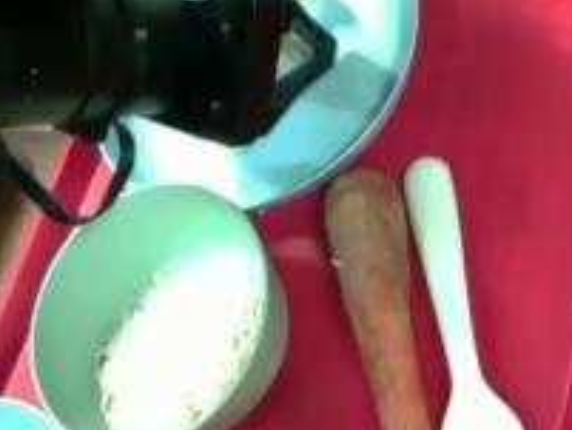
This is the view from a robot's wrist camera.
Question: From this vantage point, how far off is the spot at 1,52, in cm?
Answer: 29.5

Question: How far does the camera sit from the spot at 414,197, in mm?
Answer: 402

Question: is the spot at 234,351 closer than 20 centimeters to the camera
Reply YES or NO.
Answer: NO

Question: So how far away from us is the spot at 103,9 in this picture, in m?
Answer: 0.325

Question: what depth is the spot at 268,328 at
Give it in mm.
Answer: 376

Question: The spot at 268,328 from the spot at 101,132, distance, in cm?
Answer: 10.2

